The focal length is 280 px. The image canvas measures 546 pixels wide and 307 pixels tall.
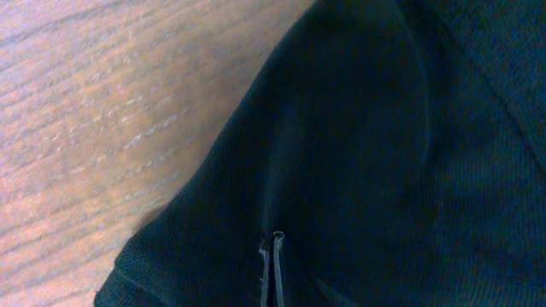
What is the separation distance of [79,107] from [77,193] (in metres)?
0.033

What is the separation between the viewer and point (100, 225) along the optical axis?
0.340 feet

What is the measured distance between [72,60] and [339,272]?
0.127 m

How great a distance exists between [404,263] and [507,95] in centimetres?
6.9

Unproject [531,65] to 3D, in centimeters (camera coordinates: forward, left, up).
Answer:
(9.4, -8.9, 3.0)

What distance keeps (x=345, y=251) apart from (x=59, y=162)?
0.370 feet

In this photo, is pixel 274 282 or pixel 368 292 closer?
pixel 274 282

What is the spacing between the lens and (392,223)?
10.0 cm

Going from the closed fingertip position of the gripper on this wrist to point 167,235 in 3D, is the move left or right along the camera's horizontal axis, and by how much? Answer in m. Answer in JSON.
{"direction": "left", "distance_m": 0.037}

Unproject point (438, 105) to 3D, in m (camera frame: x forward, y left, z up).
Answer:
(0.099, -0.060, 0.017)

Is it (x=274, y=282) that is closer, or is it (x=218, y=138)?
(x=274, y=282)

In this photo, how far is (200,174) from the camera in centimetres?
10.0

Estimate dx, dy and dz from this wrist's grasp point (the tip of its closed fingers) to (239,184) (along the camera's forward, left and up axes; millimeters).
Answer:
(6, 11, 23)

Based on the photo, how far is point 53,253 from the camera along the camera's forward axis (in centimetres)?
10.5

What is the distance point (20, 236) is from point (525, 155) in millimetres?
187

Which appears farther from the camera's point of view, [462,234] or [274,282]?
[462,234]

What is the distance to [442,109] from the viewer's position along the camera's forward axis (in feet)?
0.324

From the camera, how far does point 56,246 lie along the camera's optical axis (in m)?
0.105

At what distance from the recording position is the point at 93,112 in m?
0.103

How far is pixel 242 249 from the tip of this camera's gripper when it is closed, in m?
0.012

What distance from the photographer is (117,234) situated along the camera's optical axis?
103 mm

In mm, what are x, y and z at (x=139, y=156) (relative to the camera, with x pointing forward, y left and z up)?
(102, 48, -2)

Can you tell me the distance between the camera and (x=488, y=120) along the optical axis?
9.7cm

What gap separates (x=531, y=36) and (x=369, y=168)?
0.070 metres
